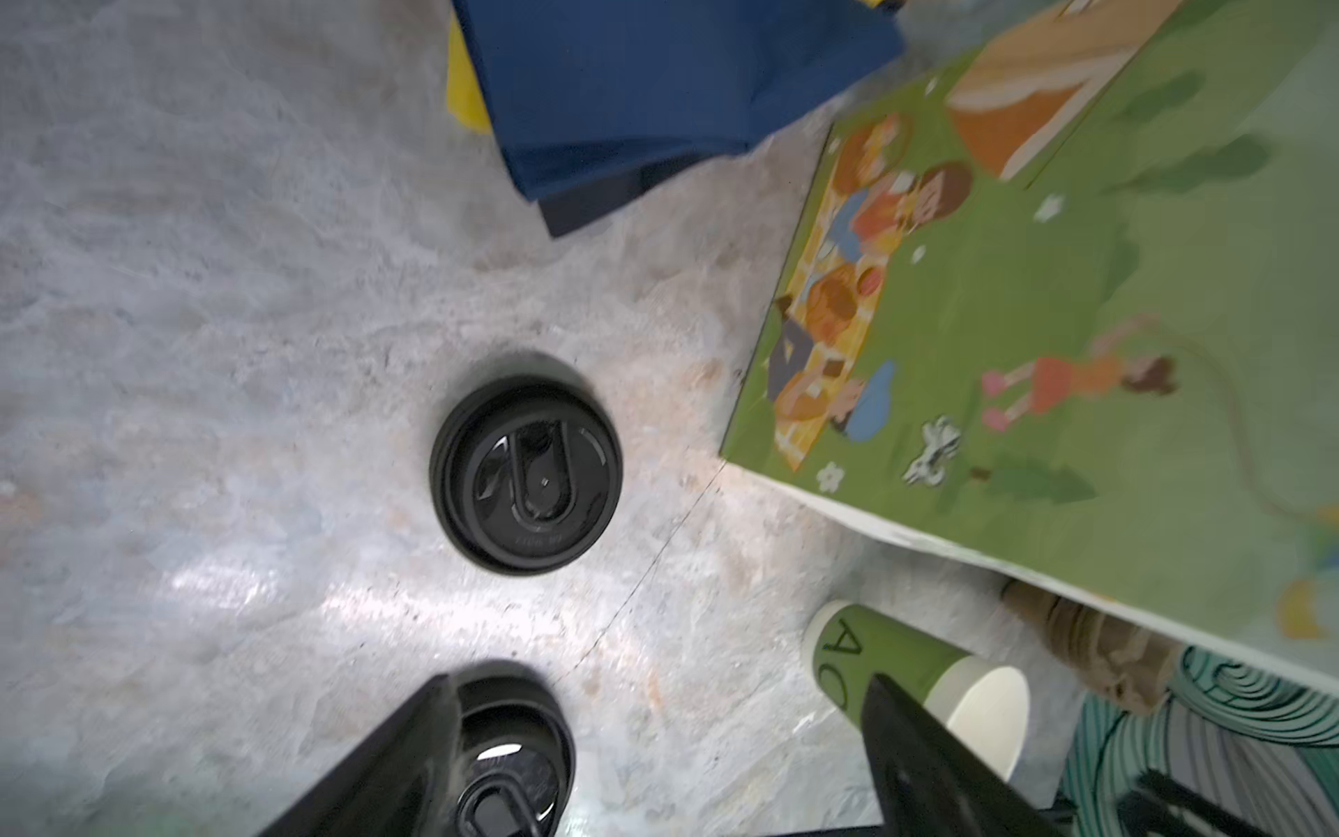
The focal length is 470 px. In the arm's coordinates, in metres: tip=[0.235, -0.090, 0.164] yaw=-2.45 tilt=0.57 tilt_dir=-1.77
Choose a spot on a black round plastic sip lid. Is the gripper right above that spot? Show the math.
Black round plastic sip lid: pixel (527, 460)
Spot straight below the gripper: (524, 521)
Gap right in the image ≈ 0.003 m
Gap up in the image ≈ 0.024 m
Image right, in the arm's axes = (cos(yaw), sin(yaw)) = (cos(-2.45), sin(-2.45)) = (-0.770, -0.638)
Image up, in the arm's axes = (-sin(yaw), cos(yaw)) = (0.638, -0.770)
Move = gap right * image right + gap up * image up = 0.003 * (-0.770, -0.638) + 0.024 * (0.638, -0.770) = (0.013, -0.020) m
Target = tip + move = (0.235, -0.090) + (0.013, -0.020) = (0.248, -0.110) m
Length of the move = sqrt(0.013^2 + (-0.020)^2) = 0.024 m
Lined up (within 0.02 m)? 0.024 >= 0.02, so no
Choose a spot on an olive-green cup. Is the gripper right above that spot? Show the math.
Olive-green cup: pixel (858, 643)
Spot straight below the gripper: (524, 521)
Gap right in the image ≈ 0.206 m
Gap up in the image ≈ -0.103 m
Image right, in the arm's axes = (cos(yaw), sin(yaw)) = (cos(-2.45), sin(-2.45)) = (-0.770, -0.638)
Image up, in the arm's axes = (-sin(yaw), cos(yaw)) = (0.638, -0.770)
Move = gap right * image right + gap up * image up = 0.206 * (-0.770, -0.638) + (-0.103) * (0.638, -0.770) = (-0.224, -0.052) m
Target = tip + move = (0.235, -0.090) + (-0.224, -0.052) = (0.011, -0.142) m
Length of the move = sqrt((-0.224)^2 + (-0.052)^2) = 0.230 m
Lined up (within 0.02 m)? 0.230 >= 0.02, so no
